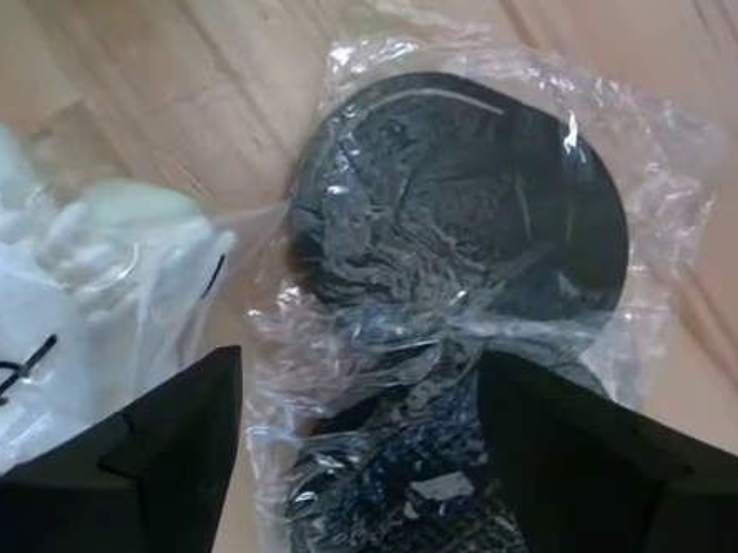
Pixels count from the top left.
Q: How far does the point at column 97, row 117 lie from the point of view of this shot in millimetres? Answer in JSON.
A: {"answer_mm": 124}
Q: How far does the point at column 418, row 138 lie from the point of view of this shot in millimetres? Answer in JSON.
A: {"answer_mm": 147}
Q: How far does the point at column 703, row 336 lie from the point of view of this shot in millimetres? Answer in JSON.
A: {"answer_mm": 184}
